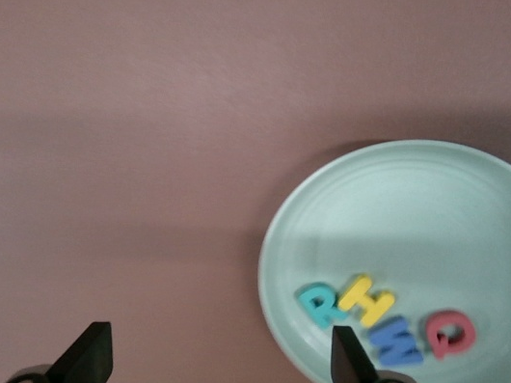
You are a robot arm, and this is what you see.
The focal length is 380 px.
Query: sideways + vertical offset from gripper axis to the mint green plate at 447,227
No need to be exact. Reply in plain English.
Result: Aligning the claw with the mint green plate at 447,227 in the tool frame takes 151 millimetres to the right and 37 millimetres up.
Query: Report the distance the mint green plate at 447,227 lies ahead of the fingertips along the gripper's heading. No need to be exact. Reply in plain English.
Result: Measured along the approach axis, the fingertips are short of the mint green plate at 447,227 by 98 millimetres.
